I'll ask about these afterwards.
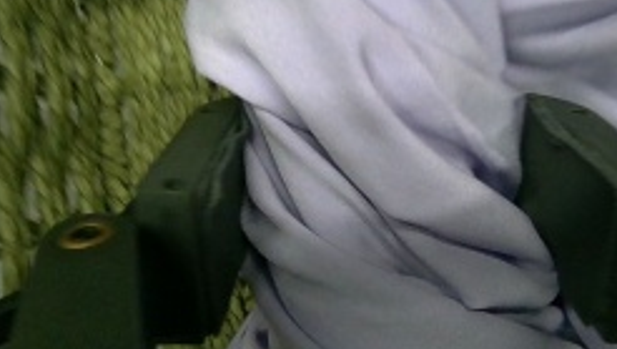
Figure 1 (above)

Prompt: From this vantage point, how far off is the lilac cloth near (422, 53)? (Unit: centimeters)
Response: approx. 8.7 centimetres

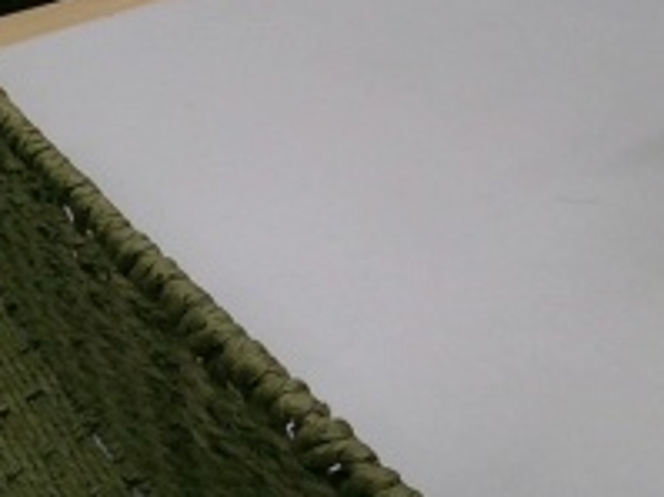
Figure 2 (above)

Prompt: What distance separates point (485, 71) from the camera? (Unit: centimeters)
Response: approx. 45.0 centimetres

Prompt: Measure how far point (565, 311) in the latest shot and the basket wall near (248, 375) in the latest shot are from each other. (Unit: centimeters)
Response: approx. 21.0 centimetres

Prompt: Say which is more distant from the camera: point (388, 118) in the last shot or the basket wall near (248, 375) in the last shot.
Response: point (388, 118) in the last shot

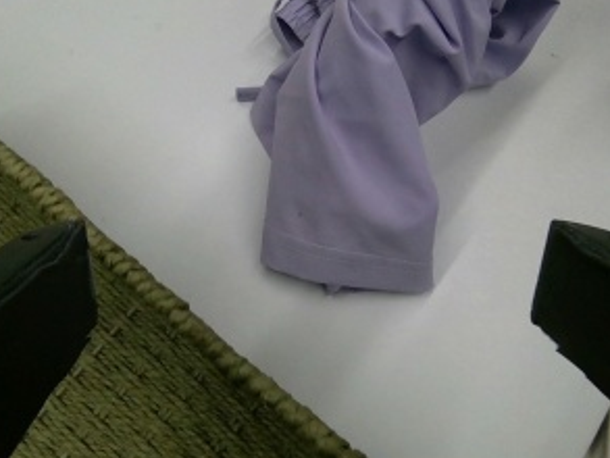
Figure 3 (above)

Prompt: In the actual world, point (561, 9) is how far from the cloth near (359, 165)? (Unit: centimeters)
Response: approx. 23.4 centimetres

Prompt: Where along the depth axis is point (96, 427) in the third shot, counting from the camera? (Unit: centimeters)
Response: approx. 20.9 centimetres

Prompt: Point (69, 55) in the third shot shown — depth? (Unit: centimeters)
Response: approx. 30.6 centimetres

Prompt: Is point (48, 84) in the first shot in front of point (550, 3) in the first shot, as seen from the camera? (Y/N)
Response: N

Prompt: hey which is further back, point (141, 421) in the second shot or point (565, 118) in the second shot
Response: point (565, 118) in the second shot

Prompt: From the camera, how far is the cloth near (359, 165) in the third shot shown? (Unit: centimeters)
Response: approx. 21.6 centimetres

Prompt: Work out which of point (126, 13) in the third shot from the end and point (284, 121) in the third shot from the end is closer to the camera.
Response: point (284, 121) in the third shot from the end

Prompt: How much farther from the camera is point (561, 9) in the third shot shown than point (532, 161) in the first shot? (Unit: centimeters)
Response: 24.4 centimetres

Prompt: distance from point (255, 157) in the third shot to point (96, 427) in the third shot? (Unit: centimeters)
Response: approx. 16.9 centimetres

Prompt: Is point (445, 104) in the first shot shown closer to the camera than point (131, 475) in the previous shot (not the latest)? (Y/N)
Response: Y

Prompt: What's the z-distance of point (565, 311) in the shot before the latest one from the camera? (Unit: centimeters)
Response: approx. 29.5 centimetres

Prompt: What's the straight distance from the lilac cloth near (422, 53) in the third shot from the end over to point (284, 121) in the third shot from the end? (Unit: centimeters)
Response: approx. 2.7 centimetres

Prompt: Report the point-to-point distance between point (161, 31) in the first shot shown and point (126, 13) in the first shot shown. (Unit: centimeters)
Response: approx. 1.0 centimetres

